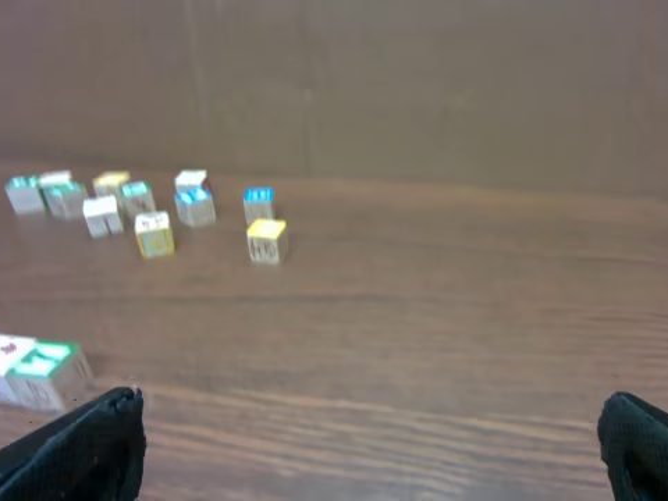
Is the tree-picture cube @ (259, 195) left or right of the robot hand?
left
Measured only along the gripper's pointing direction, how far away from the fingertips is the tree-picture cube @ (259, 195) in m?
0.397 m
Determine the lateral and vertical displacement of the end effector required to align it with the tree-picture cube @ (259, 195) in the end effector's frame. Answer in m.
left 0.138 m; down 0.080 m
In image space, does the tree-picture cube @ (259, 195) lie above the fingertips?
yes
